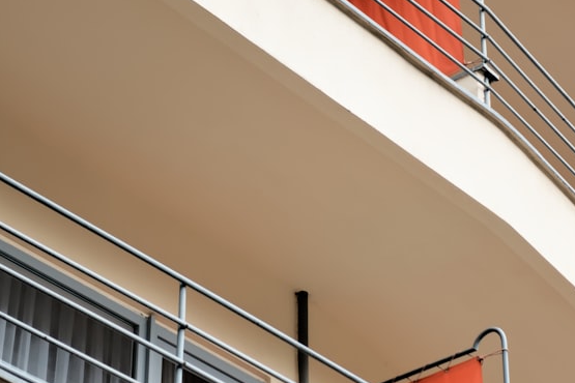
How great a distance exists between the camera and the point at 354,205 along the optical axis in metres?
9.82

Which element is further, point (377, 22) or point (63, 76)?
point (377, 22)

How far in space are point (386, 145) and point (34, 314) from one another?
7.57 ft

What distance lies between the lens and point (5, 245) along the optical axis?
28.9ft

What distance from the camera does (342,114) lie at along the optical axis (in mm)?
9146

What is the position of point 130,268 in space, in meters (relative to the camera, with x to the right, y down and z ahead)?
(-0.96, 0.47, 9.53)

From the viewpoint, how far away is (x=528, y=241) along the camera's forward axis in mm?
10131

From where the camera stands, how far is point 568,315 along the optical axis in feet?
34.9

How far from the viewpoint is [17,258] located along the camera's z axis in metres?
8.82

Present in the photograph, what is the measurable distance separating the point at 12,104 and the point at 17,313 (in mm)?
1238

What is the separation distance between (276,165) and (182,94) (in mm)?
842

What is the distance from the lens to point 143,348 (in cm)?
940

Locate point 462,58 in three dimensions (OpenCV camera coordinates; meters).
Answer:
(1.22, -0.93, 10.94)

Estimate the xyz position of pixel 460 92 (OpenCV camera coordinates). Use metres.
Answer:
(1.12, -0.64, 10.10)

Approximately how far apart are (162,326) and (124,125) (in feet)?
4.17

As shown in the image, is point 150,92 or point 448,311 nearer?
point 150,92

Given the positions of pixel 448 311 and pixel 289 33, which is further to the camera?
pixel 448 311

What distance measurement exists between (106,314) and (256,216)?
1.25 meters

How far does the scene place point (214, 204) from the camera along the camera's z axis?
985cm

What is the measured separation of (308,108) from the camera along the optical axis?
911 centimetres

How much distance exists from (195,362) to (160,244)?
776 millimetres
